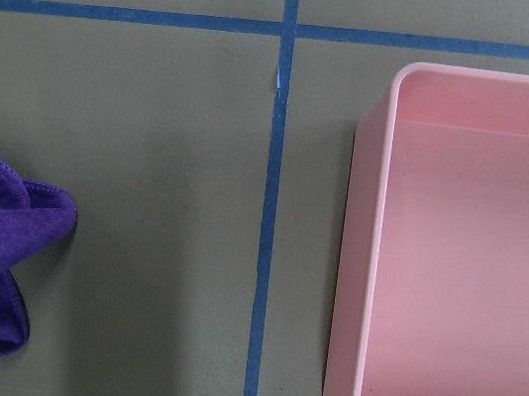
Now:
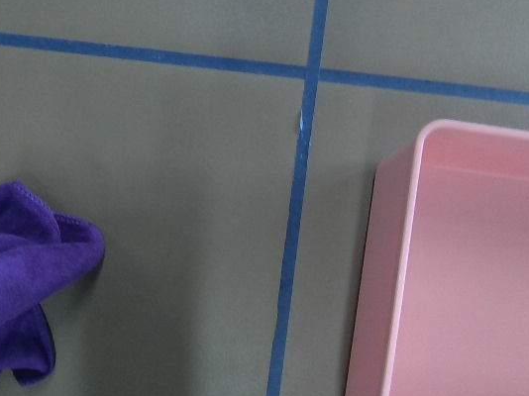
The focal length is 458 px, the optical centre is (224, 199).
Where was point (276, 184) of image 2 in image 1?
[253, 145]
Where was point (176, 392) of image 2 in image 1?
[155, 361]
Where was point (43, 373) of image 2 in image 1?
[17, 345]
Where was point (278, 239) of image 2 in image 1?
[257, 202]
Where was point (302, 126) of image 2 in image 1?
[279, 84]
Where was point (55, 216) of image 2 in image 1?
[25, 183]
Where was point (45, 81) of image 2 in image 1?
[10, 43]
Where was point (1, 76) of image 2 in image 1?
out of view
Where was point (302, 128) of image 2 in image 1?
[279, 86]
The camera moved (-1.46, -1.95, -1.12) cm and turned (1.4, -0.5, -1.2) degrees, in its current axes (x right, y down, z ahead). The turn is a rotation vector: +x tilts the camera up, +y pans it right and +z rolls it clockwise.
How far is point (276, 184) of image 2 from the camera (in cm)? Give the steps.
In image 1: (253, 145)
Lens distortion: small
Without the rotation = (253, 145) rotated by (-1.4, 0.5, 1.2) degrees = (258, 157)
Parallax in y = 157 - 184 = -27 px
Pixels from centre = 157 - 199 = -42 px
Depth = (focal length · move down - pixels from centre · move ahead) / parallax = (458 · (-1.95) - (-42) · (-1.12)) / (-27) = (-893.1 - 47.04) / (-27) = -940.14 / (-27) = 34.8 cm
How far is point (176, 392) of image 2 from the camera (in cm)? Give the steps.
In image 1: (155, 361)
Lens distortion: small
Without the rotation = (155, 361) rotated by (-1.4, 0.5, 1.2) degrees = (155, 372)
Parallax in x = 155 - 176 = -21 px
Pixels from centre = 155 - 224 = -69 px
Depth = (focal length · move right - pixels from centre · move ahead) / parallax = (458 · (-1.46) - (-69) · (-1.12)) / (-21) = (-668.68 - 77.28) / (-21) = -745.96 / (-21) = 35.5 cm
